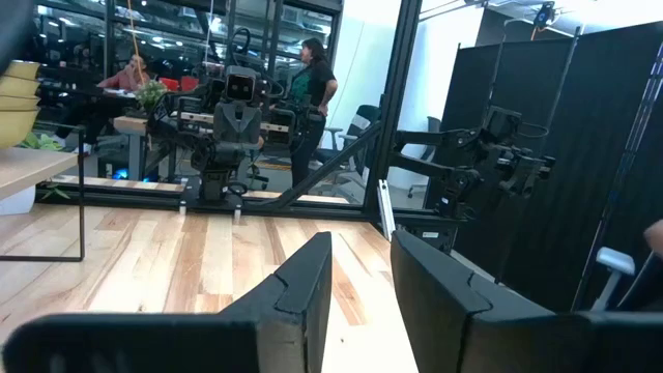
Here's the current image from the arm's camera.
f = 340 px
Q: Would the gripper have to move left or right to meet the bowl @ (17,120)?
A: Left.
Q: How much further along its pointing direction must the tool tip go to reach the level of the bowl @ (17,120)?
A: 24.3 centimetres.
